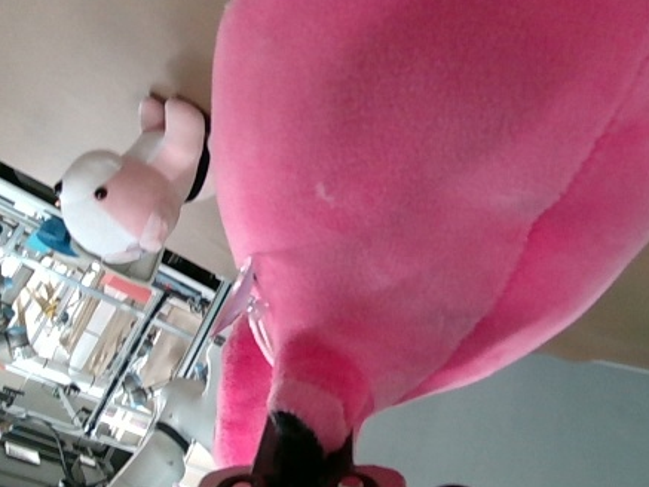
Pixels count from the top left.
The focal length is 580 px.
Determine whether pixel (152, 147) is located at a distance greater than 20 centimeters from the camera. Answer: yes
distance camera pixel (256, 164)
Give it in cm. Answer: 15.0
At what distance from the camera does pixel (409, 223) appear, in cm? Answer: 13.7
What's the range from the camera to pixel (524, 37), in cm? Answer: 13.0
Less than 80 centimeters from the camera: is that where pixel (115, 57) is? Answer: yes
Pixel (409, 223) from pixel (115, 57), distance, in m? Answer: 0.505
